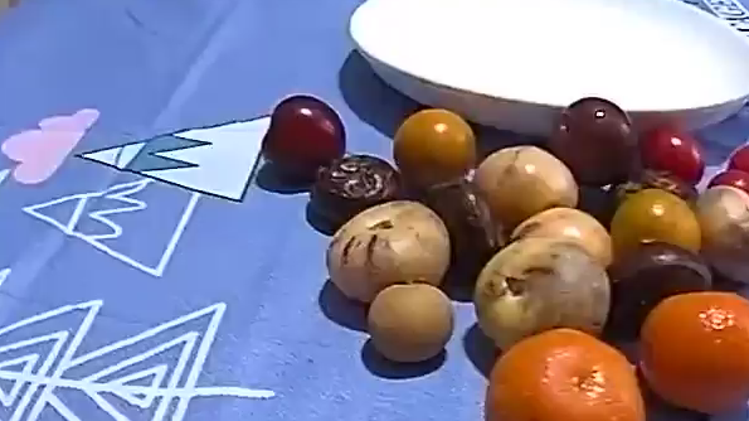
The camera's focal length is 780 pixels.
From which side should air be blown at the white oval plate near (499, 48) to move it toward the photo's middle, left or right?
Right.
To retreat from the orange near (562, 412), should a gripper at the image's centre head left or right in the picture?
Left.
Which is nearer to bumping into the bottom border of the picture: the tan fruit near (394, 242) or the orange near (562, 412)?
The orange.
